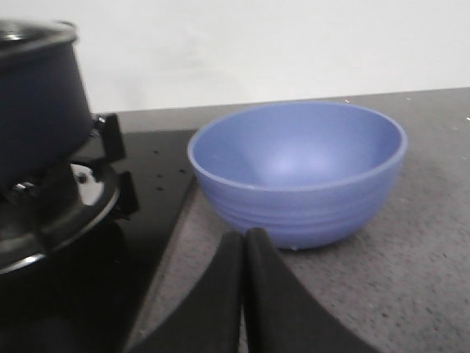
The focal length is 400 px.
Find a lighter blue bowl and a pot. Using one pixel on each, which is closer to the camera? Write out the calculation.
Lighter blue bowl: pixel (297, 172), depth: about 34.6 cm
Pot: pixel (28, 106), depth: about 26.8 cm
Comparison: 26.8 < 34.6
Closer to the camera: pot
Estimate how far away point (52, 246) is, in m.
0.30
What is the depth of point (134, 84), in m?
0.59
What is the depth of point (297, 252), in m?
0.28
